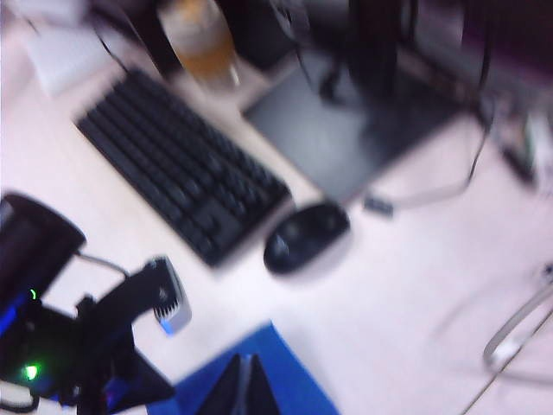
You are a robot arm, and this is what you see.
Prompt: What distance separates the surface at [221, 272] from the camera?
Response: ~47.4 cm

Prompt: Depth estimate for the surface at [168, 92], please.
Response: ~59.3 cm

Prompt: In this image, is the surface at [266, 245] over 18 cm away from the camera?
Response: yes

